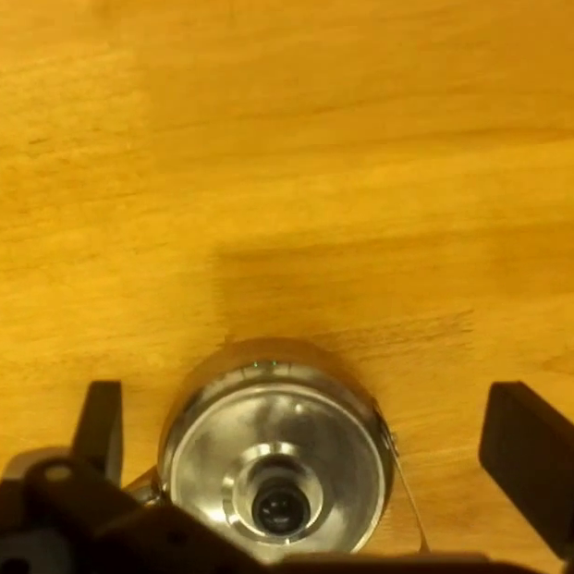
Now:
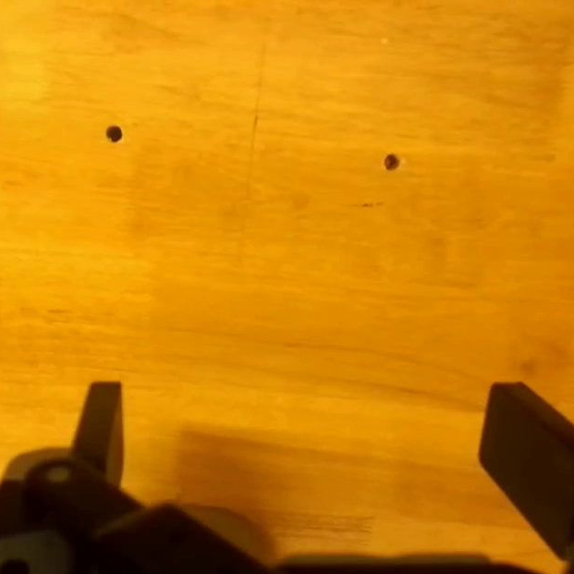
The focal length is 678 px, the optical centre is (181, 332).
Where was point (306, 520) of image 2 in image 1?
[389, 334]
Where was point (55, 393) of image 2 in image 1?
[59, 243]
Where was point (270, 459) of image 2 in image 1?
[327, 265]
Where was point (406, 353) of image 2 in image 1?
[464, 84]
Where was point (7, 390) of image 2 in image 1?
[4, 252]
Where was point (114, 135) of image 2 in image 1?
out of view
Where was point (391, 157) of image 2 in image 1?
out of view
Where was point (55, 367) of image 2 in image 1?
[52, 210]
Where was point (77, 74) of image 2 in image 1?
out of view
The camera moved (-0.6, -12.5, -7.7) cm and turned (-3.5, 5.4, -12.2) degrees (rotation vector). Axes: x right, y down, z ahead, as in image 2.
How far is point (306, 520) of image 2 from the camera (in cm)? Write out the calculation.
Match in image 1: (389, 334)
Lens distortion: small
With the camera's turn undone = (389, 334) rotated by (3.5, -5.4, 12.2) degrees = (321, 329)
Shift in y = 329 - 520 = -191 px
Pixels from centre = 329 - 332 = -3 px
Depth = (focal length * move down - pixels from centre * move ahead) / shift = (678 * (-12.5) - (-3) * (-7.7)) / (-191) = (-8475 - 23.1) / (-191) = -8498.1 / (-191) = 44.5 cm
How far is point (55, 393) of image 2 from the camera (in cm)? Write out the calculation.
Match in image 1: (59, 243)
Lens distortion: small
With the camera's turn undone = (59, 243) rotated by (3.5, -5.4, 12.2) degrees = (17, 167)
Shift in y = 167 - 393 = -226 px
Pixels from centre = 167 - 332 = -165 px
Depth = (focal length * move down - pixels from centre * move ahead) / shift = (678 * (-12.5) - (-165) * (-7.7)) / (-226) = (-8475 - 1270.5) / (-226) = -9745.5 / (-226) = 43.1 cm
